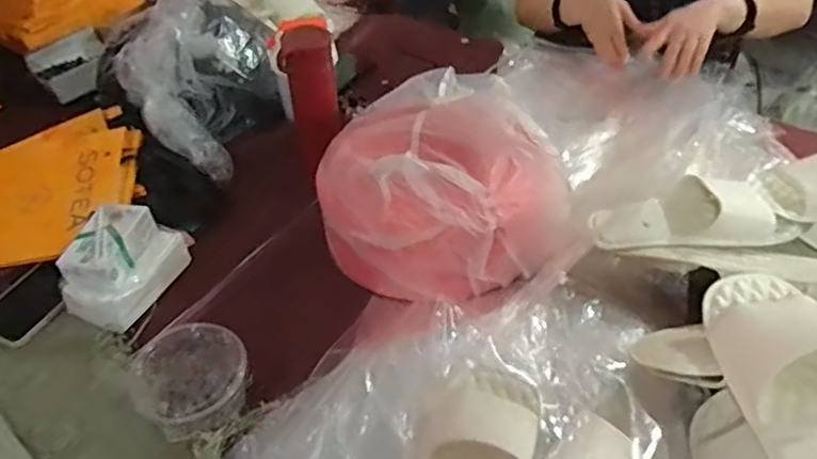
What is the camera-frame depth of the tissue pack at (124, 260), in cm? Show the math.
Edges: (149, 210), (70, 313)
Actual size across the view ~ 16.1 cm
Size in pixels = sqrt((149 - 70)**2 + (313 - 210)**2) = 130 px
Focal length ~ 650 px
Distance = focal length * actual size / size in pixels = 650 * 16.1 / 130 = 80.5 cm
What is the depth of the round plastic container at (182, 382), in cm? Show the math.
Edges: (187, 323), (187, 439)
Actual size across the view ~ 12.0 cm
Size in pixels = 439 - 323 = 116 px
Distance = focal length * actual size / size in pixels = 650 * 12.0 / 116 = 67.2 cm
